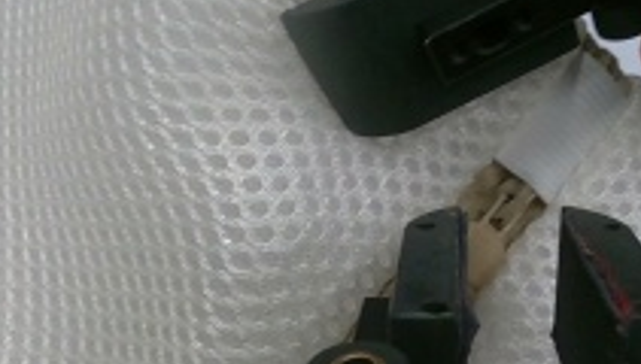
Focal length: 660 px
**How far away from the viewer does the surface at (268,53) sit, in centimeters? Leave out the unit.**
12.0

**Give the depth of the surface at (244,31) relative to the camera. Report lengths in centimeters. Leave out the unit.**
12.0

**Using depth, how far is the surface at (429,192) from the surface at (268,53), in centimeters? Leave out the unit.**
3.7

**Tell me the distance between the surface at (244,31) and the surface at (575,119). Report lengths in centimeters. Leave out the unit.**
6.1

**Depth reading at the surface at (366,192), in centimeters? Leave out the unit.**
12.0

**Depth estimate for the surface at (502,101), please. Report lengths in centimeters. Leave out the unit.**
11.6

